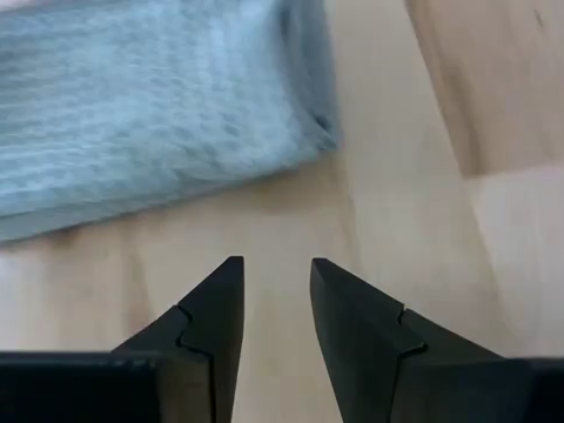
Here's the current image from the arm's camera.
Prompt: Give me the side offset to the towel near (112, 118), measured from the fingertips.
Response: 2.4 in to the left

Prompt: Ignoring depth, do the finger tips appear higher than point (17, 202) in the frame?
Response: no

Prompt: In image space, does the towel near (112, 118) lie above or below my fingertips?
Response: above

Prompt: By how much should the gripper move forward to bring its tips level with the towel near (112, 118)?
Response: ~2.0 in

